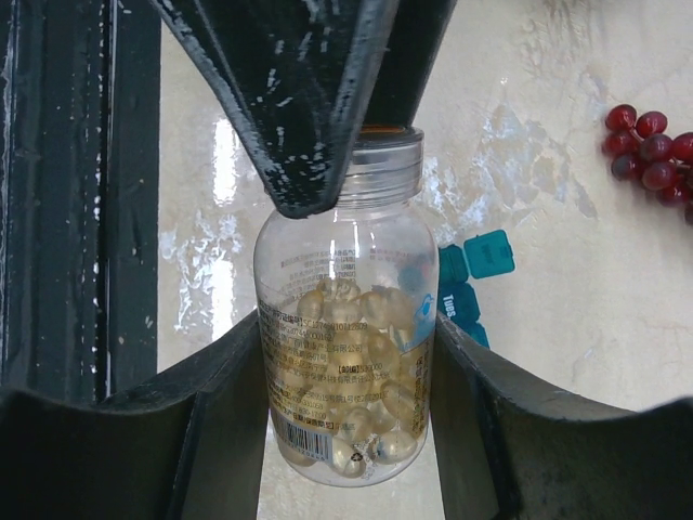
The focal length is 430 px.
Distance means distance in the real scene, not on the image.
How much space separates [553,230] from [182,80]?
309 mm

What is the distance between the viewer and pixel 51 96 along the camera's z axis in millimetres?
309

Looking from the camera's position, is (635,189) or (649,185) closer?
(649,185)

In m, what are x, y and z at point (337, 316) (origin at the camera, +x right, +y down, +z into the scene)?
(-0.004, 0.012, 0.102)

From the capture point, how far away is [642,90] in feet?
1.138

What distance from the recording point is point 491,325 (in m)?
0.323

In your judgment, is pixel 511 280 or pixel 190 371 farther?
pixel 511 280

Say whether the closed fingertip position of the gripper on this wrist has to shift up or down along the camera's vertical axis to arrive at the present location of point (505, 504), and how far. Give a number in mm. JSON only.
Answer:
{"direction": "down", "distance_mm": 23}

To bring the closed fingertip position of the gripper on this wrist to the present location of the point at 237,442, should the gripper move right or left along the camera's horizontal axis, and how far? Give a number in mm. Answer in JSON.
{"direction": "left", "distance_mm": 25}

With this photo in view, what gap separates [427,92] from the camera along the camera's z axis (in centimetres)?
33.4

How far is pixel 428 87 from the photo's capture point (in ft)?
1.097

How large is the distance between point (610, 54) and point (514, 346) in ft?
0.829

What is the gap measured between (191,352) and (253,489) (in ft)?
0.705

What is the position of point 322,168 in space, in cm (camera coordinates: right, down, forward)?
(-0.6, -1.9, 8.1)

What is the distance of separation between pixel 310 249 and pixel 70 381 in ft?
0.933

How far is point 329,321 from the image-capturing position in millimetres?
102

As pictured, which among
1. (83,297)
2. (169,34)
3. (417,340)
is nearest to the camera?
(417,340)

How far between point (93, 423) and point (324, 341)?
0.207 ft

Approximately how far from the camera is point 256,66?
0.240 feet

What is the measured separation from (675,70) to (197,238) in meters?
0.410

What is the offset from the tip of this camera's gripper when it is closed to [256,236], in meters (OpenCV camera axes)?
(-0.072, -0.040, 0.167)

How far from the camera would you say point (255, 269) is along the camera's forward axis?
0.375 feet

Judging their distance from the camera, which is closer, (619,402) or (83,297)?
(83,297)

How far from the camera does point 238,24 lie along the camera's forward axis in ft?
0.228

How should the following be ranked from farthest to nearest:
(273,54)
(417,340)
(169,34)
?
(169,34) > (417,340) > (273,54)

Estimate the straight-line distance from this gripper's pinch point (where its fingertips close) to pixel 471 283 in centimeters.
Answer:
19.7

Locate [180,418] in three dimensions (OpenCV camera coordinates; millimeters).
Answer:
(-27, 23, 64)
